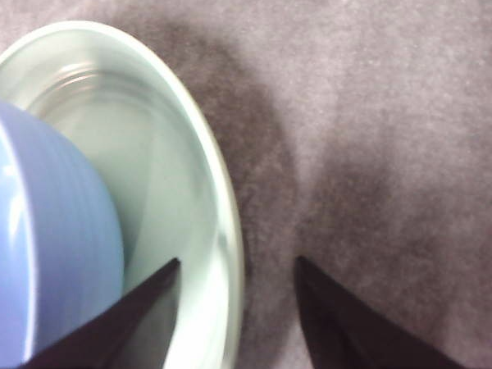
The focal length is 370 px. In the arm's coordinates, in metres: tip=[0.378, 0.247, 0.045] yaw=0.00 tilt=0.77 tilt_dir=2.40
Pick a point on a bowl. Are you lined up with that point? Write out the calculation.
Bowl: pixel (46, 260)
Spot straight below the gripper: (239, 269)
Gap right in the image ≈ -0.029 m
Gap up in the image ≈ 0.004 m
Image right, in the arm's axes = (cos(yaw), sin(yaw)) = (cos(0.00), sin(0.00)) = (1.000, 0.000)
Image up, in the arm's axes = (-sin(yaw), cos(yaw)) = (0.000, 1.000)
Move = gap right × image right + gap up × image up = -0.029 × (1.000, 0.000) + 0.004 × (0.000, 1.000) = (-0.029, 0.004) m
New position = tip + move = (0.378, 0.247) + (-0.029, 0.004) = (0.349, 0.251) m
Length of the move = √((-0.029)² + 0.004²) = 0.029 m
Lined up (within 0.02 m)? 0.029 ≥ 0.02, so no
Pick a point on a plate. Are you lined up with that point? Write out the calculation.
Plate: pixel (83, 75)
Spot straight below the gripper: (239, 269)
Gap right in the image ≈ -0.086 m
Gap up in the image ≈ 0.084 m
Image right, in the arm's axes = (cos(yaw), sin(yaw)) = (cos(0.00), sin(0.00)) = (1.000, 0.000)
Image up, in the arm's axes = (-sin(yaw), cos(yaw)) = (0.000, 1.000)
Move = gap right × image right + gap up × image up = -0.086 × (1.000, 0.000) + 0.084 × (0.000, 1.000) = (-0.086, 0.084) m
New position = tip + move = (0.378, 0.247) + (-0.086, 0.084) = (0.292, 0.331) m
Length of the move = √((-0.086)² + 0.084²) = 0.120 m
Lined up (within 0.02 m)? 0.120 ≥ 0.02, so no
